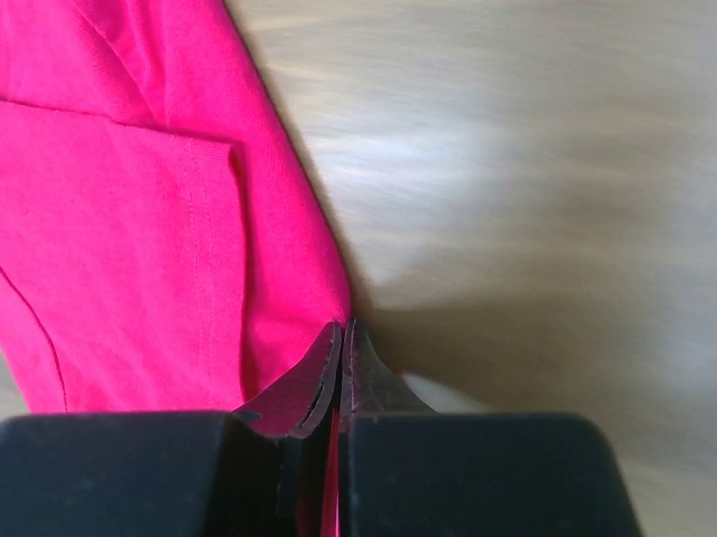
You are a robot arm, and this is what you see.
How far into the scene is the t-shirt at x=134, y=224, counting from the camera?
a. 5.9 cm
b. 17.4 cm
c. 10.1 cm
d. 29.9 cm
b. 17.4 cm
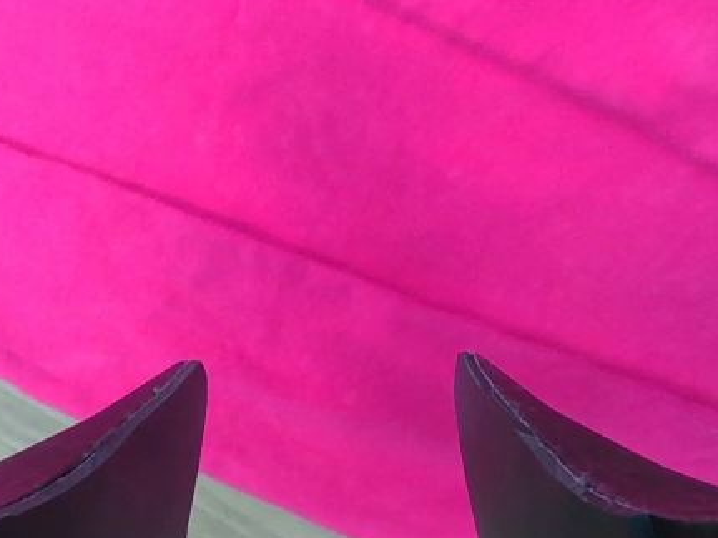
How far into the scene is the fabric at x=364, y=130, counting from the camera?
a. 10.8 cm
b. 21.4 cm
b. 21.4 cm
